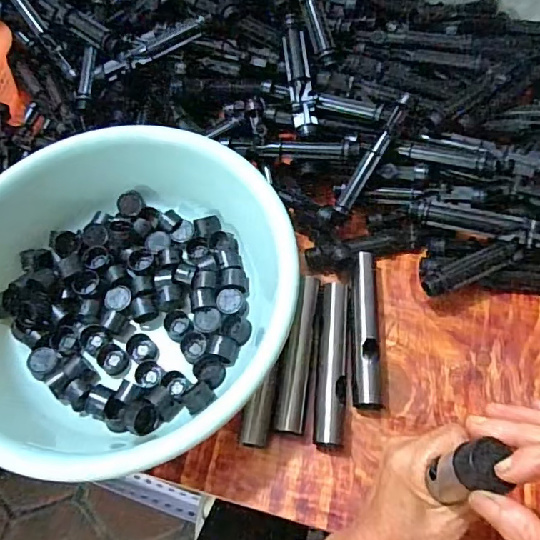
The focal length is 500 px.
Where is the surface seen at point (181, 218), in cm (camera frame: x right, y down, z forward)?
(-9.1, -5.3, 50.4)

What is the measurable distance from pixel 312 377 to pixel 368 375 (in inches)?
1.84

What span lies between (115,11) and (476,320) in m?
0.522

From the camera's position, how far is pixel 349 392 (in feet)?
1.415

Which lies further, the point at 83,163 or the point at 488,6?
the point at 488,6

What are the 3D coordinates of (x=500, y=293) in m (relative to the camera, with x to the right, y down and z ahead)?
(0.214, 0.021, 0.474)

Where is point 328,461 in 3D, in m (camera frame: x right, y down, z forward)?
(0.047, 0.154, 0.420)

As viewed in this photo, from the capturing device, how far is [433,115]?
1.596 ft

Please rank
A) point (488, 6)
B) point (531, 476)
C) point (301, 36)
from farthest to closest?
point (488, 6), point (301, 36), point (531, 476)

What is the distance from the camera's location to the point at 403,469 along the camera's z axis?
1.088ft

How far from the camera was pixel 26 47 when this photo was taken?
555 millimetres

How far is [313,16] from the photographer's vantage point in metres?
0.522

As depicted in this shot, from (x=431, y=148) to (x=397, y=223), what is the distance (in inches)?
3.19

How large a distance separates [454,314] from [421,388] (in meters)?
0.078

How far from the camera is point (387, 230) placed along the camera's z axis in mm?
492

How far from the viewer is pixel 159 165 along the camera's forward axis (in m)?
0.484

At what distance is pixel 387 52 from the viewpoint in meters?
0.529

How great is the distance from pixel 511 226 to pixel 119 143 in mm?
370

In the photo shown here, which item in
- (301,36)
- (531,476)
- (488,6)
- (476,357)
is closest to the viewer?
(531,476)

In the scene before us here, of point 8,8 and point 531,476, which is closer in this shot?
point 531,476

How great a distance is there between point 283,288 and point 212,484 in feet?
0.559

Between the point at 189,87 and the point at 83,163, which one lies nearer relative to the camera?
the point at 83,163

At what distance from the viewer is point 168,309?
46.7 centimetres
